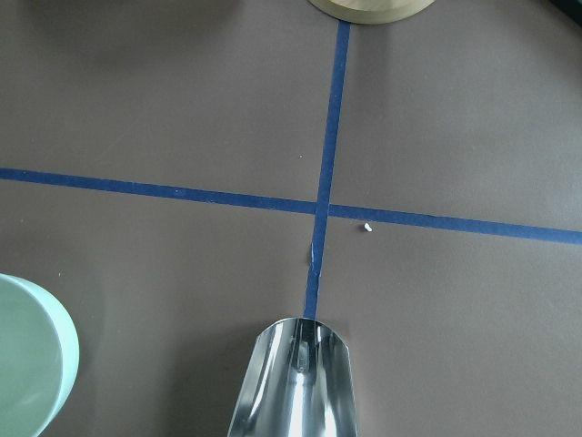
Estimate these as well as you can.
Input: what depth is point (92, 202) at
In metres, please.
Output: 0.359
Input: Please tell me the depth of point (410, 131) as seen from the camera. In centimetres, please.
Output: 34.2
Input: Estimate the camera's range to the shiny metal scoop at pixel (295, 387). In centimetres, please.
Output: 31.8
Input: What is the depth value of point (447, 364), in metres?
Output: 0.331
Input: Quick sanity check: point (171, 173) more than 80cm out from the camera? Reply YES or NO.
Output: NO
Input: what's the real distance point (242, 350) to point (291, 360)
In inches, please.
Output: 1.8
